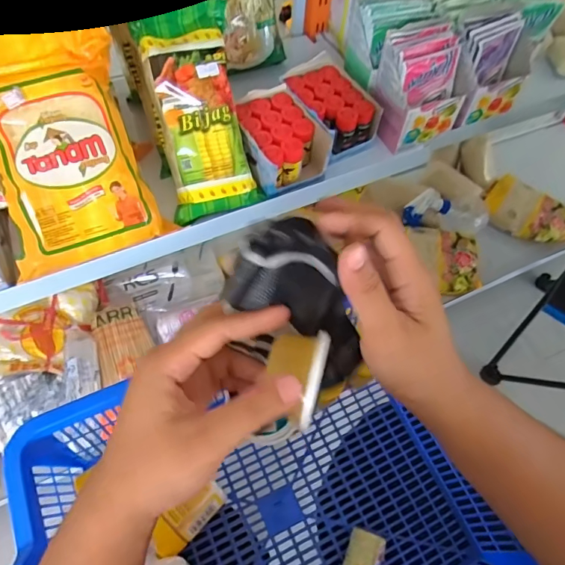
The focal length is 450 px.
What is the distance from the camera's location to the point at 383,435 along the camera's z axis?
0.428 meters

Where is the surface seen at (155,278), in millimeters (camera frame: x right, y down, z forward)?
(-234, -8, 827)

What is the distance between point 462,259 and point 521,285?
0.255m

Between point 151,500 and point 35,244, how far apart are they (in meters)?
0.257

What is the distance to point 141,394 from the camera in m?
0.239

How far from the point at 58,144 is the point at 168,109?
4.41 inches

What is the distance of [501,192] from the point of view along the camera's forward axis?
1032 millimetres

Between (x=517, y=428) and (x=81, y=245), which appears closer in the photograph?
(x=517, y=428)

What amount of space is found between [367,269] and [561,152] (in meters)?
1.429

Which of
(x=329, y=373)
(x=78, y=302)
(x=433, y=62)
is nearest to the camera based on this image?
(x=329, y=373)

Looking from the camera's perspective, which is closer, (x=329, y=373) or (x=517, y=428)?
(x=517, y=428)

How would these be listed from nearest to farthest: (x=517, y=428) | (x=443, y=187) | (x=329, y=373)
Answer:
(x=517, y=428) < (x=329, y=373) < (x=443, y=187)

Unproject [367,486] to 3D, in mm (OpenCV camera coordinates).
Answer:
(77, 185, 406)

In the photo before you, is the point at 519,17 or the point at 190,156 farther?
the point at 519,17

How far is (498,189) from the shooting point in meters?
1.044

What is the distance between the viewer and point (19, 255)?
1.276 feet

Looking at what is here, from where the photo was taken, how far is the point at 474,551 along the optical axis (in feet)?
1.269

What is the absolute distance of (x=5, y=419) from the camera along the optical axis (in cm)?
71.8

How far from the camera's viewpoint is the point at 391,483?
0.409m

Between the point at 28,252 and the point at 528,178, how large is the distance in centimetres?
160.8

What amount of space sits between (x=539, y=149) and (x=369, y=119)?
1212 mm

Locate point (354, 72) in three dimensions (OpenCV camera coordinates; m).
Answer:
(0.092, -0.267, 0.571)

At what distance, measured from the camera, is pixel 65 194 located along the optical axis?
0.378m
